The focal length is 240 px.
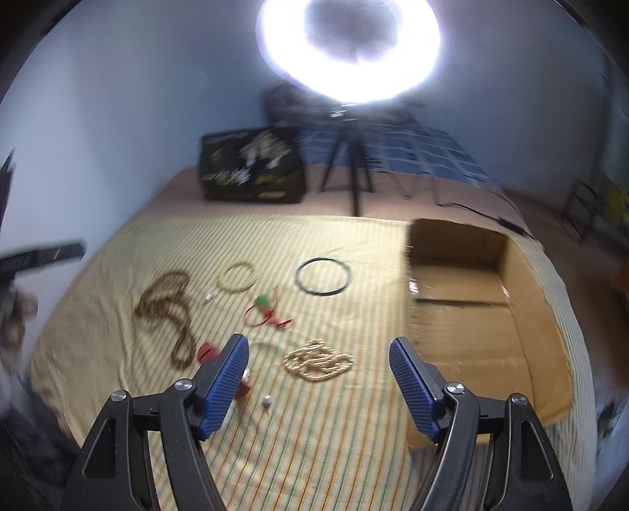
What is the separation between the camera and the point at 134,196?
493mm

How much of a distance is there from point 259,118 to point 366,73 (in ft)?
3.083

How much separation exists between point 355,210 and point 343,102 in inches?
7.81

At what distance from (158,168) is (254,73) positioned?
72.8 centimetres

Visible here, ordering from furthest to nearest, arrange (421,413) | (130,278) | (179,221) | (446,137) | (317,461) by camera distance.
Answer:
1. (446,137)
2. (179,221)
3. (130,278)
4. (317,461)
5. (421,413)

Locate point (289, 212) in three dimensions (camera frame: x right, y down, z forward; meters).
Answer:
(-0.049, -0.111, 0.437)

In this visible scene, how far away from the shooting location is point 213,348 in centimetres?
18.8

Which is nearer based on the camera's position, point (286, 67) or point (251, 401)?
point (251, 401)

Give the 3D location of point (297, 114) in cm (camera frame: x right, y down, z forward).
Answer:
(-9.2, -78.1, 100.6)

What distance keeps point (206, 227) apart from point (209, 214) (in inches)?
1.99

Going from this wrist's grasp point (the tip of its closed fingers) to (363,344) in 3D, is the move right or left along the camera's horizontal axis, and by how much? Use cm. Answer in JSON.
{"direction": "right", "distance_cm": 4.7}

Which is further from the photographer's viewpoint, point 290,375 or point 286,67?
point 286,67

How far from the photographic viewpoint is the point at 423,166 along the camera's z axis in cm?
65.1

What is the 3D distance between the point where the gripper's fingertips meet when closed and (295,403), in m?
0.111

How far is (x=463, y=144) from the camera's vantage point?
1253 millimetres

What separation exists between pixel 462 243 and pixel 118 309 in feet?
1.692

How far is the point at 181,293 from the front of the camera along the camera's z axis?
298mm

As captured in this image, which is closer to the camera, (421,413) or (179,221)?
(421,413)

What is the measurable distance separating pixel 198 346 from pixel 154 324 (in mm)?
82

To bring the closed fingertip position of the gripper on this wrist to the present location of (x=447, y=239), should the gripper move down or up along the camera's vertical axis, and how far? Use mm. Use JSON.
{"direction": "up", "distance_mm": 82}

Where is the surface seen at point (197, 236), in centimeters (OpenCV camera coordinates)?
(-21.2, -6.4, 39.3)

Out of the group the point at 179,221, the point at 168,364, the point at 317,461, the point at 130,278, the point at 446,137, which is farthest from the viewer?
the point at 446,137

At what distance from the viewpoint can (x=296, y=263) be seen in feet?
1.083

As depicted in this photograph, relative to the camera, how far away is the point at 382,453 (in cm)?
15.9

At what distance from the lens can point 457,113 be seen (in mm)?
1116

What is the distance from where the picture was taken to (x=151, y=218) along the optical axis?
45.3 centimetres

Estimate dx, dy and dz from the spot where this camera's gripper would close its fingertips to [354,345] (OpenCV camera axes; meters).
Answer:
(0.037, 0.038, 0.110)
